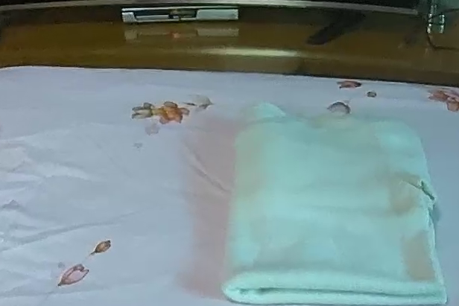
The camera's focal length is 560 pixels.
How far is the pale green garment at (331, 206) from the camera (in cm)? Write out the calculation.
Actual size ≈ 19.7 cm
Endpoints: (230, 205), (436, 208)
Size in pixels = sqrt((436 - 230)^2 + (208 - 205)^2) = 206 px
Distance from the camera = focal length * actual size / size in pixels = 560 * 19.7 / 206 = 53.6 cm
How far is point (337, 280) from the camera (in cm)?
45.9
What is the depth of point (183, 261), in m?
0.499
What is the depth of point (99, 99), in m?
0.749
